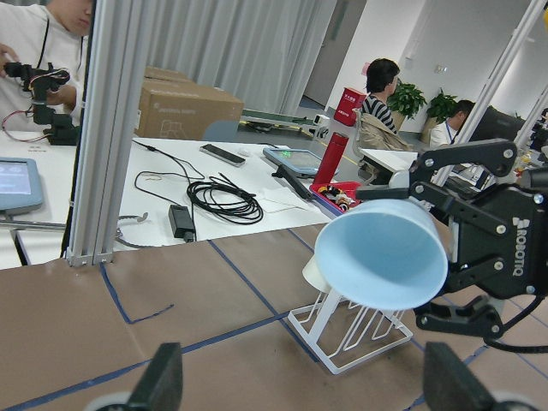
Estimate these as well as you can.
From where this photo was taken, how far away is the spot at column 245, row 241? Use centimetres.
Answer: approximately 87.9 centimetres
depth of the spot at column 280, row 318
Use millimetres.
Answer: approximately 702 millimetres
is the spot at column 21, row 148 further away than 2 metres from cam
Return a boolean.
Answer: false
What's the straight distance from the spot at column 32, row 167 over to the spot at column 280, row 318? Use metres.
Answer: approximately 0.686 metres
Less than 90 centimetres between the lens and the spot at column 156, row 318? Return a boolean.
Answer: true
